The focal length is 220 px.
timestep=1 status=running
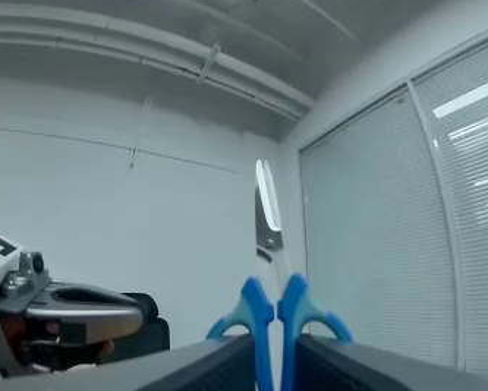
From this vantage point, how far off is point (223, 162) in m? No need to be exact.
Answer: ~1.9 metres.
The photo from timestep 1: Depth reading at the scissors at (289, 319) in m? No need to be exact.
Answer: ~0.1 metres.
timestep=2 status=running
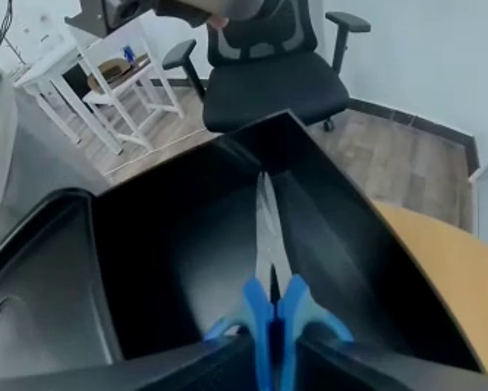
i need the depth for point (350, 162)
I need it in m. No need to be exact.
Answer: ~1.0 metres.
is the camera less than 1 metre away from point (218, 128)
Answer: Yes.
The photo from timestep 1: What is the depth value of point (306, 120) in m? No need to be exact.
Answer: ~2.0 metres.
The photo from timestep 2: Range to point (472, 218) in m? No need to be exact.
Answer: ~0.7 metres.
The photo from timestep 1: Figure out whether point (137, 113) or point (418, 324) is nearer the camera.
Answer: Point (418, 324).
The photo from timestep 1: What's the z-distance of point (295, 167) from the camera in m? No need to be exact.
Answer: ~2.0 metres.
